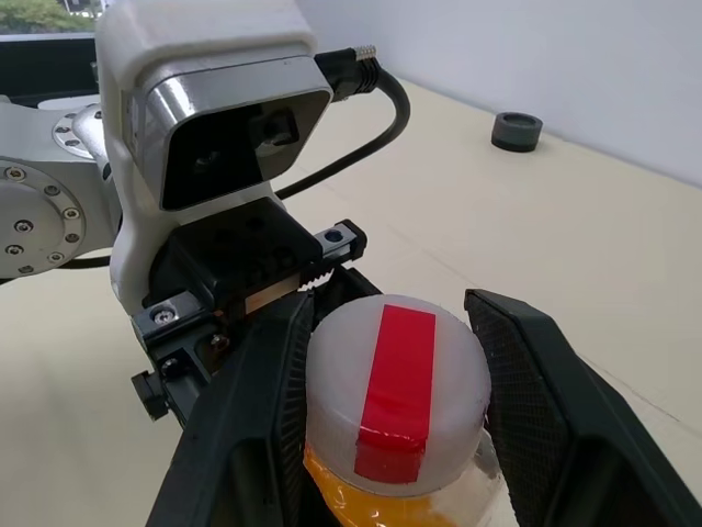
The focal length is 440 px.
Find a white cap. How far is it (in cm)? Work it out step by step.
Location: (396, 367)
Edges: (398, 295), (398, 495)
Span in the image = 495 - 295 = 200 px
Real span ~ 4.0 cm
Depth = focal length * real span / span in the image = 440 * 4.0 / 200 = 8.8 cm
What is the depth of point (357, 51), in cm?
13.1
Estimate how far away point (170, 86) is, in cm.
8.4
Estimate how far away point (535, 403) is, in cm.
6.6
